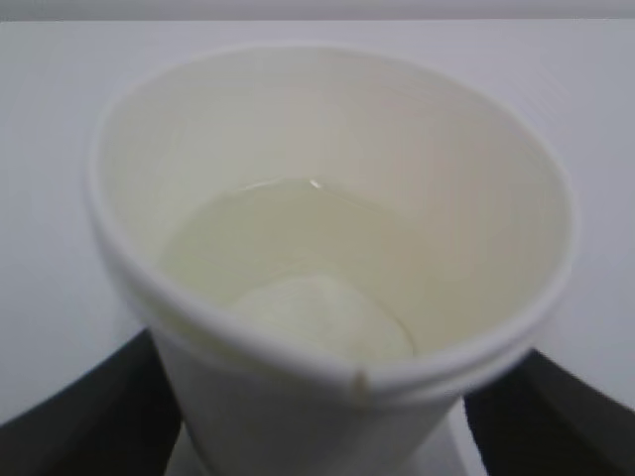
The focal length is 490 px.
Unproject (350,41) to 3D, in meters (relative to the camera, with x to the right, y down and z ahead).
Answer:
(0.021, -0.115, 0.313)

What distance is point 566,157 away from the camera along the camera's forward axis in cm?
23.4

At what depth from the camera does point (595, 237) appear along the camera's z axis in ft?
0.630

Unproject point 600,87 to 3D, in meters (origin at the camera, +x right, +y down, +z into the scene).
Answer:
(0.170, -0.081, 0.296)

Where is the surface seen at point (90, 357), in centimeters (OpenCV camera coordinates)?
(-6.1, 3.7, 13.3)

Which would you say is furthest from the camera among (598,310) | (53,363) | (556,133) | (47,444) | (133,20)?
(133,20)

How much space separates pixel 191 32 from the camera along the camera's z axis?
297 millimetres

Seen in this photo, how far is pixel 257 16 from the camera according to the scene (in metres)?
0.340

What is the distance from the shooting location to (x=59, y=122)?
21.4 cm

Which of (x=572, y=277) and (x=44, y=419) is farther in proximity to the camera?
(x=572, y=277)

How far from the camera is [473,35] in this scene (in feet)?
1.115

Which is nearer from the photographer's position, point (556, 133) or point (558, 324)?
point (558, 324)

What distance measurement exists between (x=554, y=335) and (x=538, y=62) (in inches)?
8.70

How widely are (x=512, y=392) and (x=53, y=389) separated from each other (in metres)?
0.110

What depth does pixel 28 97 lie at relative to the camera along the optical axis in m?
0.226

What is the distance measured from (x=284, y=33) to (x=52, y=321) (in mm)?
233

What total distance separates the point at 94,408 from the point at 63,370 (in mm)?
64

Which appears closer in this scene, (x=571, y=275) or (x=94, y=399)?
(x=94, y=399)

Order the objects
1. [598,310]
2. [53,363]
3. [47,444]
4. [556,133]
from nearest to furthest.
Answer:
[47,444], [53,363], [598,310], [556,133]

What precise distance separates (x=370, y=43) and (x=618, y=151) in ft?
0.512

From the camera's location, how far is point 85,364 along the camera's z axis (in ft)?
0.433

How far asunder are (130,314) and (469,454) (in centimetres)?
10.1

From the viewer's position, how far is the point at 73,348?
0.442ft
